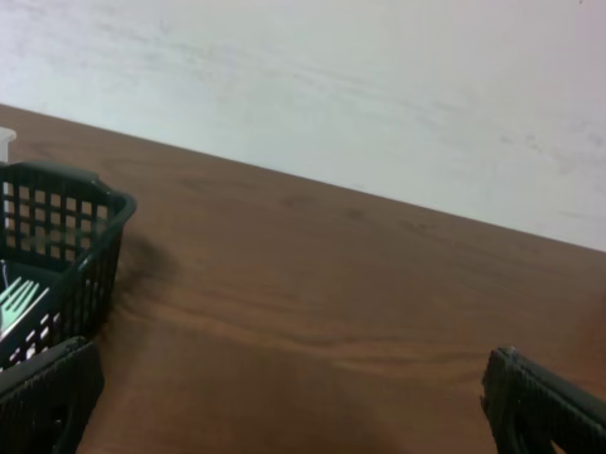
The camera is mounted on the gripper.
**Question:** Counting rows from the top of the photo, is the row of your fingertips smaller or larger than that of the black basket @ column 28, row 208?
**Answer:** larger

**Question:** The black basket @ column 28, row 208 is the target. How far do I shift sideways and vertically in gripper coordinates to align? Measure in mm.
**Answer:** left by 207mm; down by 50mm

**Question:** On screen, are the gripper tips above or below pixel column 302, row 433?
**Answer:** above

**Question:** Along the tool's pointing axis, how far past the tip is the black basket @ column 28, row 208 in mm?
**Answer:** 223mm

